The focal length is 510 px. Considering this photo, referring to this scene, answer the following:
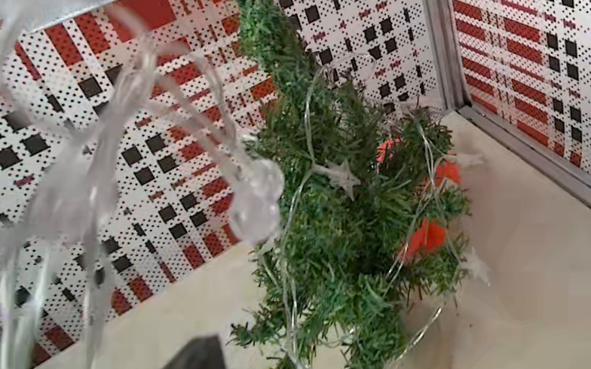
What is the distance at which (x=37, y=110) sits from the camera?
662 millimetres

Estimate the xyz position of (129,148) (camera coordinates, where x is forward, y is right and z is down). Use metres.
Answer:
(0.723, -0.207, -0.050)

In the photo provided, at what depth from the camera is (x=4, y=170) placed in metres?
0.684

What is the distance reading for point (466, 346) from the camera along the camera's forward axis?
55.3cm

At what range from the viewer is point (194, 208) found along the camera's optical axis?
0.805 m

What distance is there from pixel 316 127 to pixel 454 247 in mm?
157

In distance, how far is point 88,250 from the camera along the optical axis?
0.773 meters

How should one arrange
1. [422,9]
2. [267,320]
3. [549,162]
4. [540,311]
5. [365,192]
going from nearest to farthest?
[365,192]
[267,320]
[540,311]
[549,162]
[422,9]

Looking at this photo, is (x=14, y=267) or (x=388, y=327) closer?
(x=388, y=327)

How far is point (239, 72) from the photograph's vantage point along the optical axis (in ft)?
2.382

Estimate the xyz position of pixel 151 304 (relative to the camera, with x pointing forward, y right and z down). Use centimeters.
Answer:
(76.8, -17.9, 14.0)

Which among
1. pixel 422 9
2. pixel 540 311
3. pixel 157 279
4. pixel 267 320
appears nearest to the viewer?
pixel 267 320

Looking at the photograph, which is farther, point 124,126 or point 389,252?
point 124,126

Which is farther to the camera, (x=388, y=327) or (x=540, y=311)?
(x=540, y=311)

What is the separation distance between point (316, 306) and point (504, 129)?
1.812ft

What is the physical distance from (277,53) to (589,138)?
0.514 m

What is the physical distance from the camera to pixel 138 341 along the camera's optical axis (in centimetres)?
73.1

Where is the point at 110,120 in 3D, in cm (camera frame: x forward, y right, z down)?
(68.0, -21.8, -7.9)

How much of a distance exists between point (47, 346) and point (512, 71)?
2.445 ft

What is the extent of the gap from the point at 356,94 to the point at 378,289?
140 mm

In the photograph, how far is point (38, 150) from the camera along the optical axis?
0.686 m

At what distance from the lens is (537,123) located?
72.1 centimetres

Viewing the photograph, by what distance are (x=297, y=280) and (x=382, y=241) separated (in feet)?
0.210
